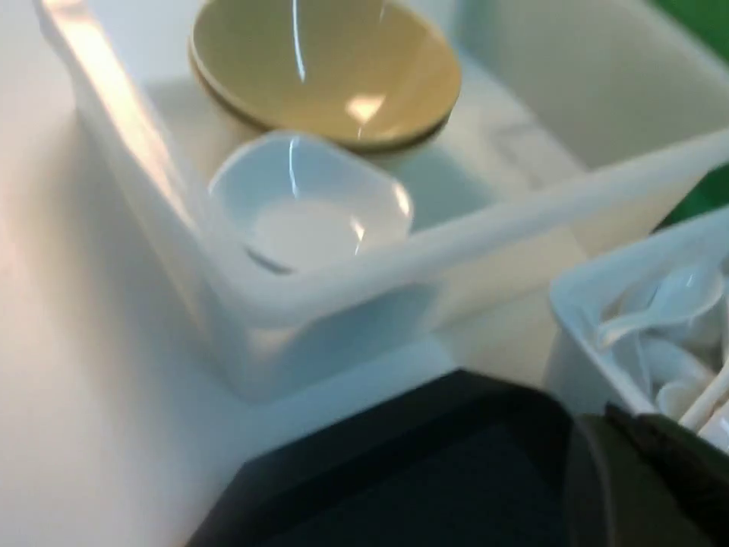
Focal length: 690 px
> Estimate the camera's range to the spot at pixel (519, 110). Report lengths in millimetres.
785mm or so.
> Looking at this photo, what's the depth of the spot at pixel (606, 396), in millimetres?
444mm or so.
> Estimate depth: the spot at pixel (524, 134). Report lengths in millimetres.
About 752mm from the camera.
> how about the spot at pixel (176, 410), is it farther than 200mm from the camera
yes
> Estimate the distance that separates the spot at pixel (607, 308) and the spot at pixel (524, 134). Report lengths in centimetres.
Looks like 31.5cm.
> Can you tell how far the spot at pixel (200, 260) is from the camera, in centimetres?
Looks like 34.9cm.
